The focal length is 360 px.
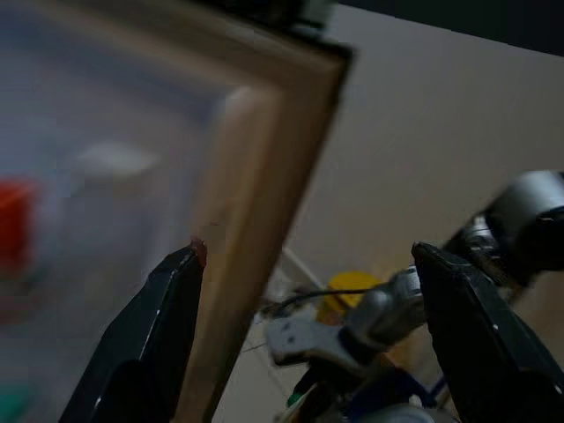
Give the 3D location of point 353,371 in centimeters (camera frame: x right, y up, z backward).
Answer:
(7.0, -16.9, -37.2)

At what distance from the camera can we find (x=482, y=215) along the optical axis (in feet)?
1.073

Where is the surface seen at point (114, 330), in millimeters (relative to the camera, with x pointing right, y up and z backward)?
(-35, -25, -73)

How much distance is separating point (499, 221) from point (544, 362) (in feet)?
0.912

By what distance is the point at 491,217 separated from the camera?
31.7 centimetres

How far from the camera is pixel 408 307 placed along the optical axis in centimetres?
34.0

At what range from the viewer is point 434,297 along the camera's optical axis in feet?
0.321

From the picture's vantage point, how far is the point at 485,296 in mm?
78

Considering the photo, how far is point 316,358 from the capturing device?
367 millimetres

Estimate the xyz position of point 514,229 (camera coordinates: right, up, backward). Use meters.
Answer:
(0.183, -0.017, -0.288)

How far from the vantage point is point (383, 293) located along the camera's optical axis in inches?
14.20

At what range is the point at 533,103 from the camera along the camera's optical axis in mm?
797

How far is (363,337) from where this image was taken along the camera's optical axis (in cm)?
36.7

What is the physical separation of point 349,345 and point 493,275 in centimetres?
15.6

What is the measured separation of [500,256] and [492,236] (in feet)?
0.059
